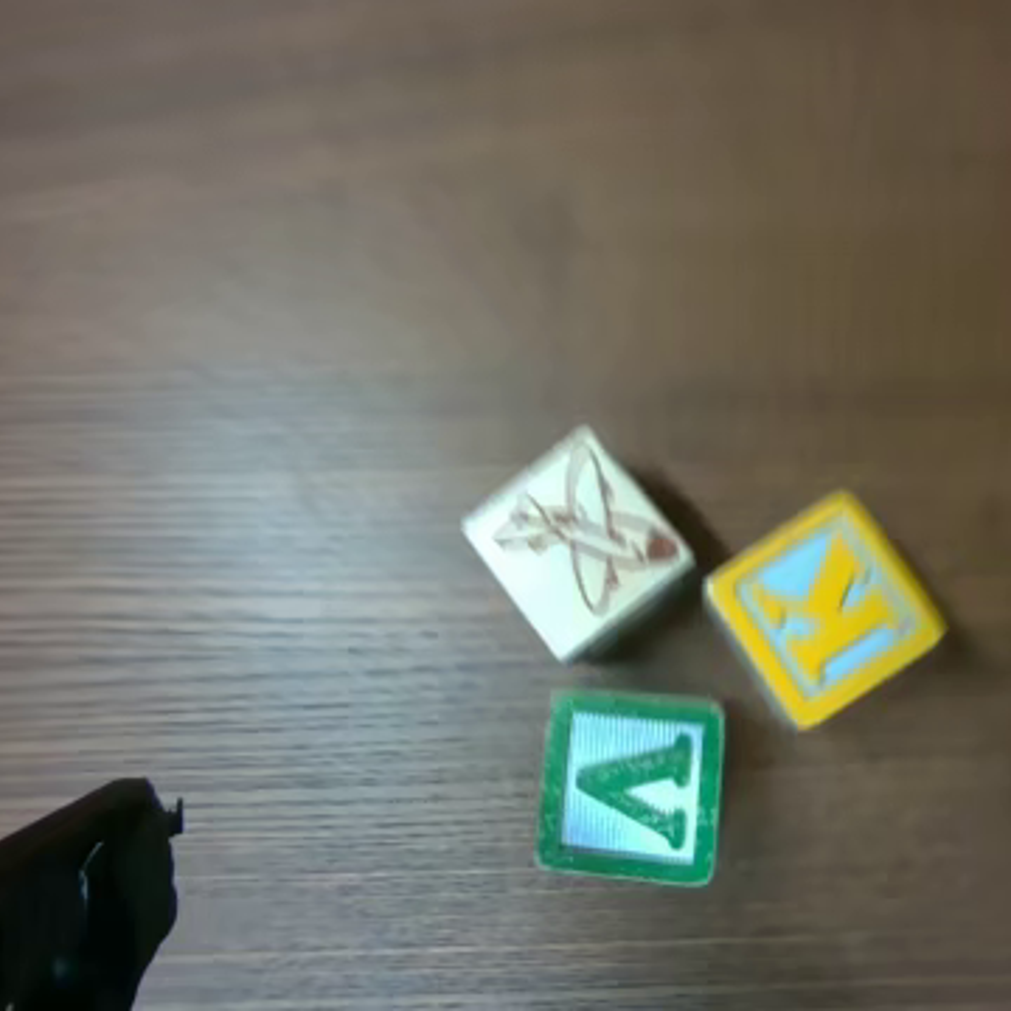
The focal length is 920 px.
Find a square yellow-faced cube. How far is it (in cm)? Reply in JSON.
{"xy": [821, 602], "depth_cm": 15.3}
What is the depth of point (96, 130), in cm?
21.9
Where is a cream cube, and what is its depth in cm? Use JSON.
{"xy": [571, 534], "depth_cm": 15.9}
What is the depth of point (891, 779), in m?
0.177
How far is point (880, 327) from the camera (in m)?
0.192
